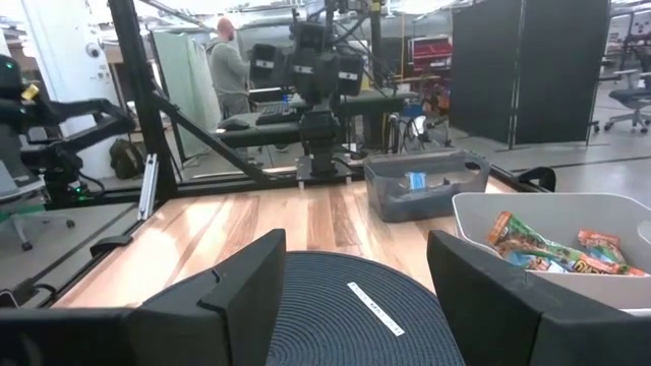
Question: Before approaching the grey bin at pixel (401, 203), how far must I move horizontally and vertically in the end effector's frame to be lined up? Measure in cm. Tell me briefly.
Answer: Shift 10.9 cm to the right and 16.0 cm down.

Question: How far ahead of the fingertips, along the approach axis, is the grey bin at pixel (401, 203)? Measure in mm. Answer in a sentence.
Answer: For the fingertips to be even with the grey bin at pixel (401, 203), the arm must advance 393 mm.

